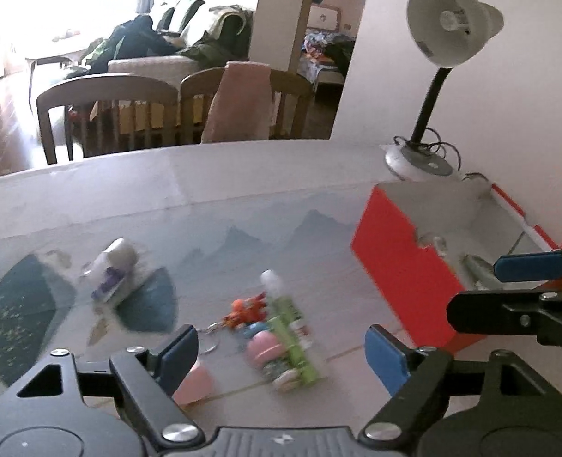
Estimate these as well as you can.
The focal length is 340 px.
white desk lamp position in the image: [448, 56]
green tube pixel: [288, 336]
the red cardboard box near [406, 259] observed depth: 0.37m
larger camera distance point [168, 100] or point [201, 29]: point [201, 29]
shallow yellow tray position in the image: not in view
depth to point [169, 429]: 0.06m
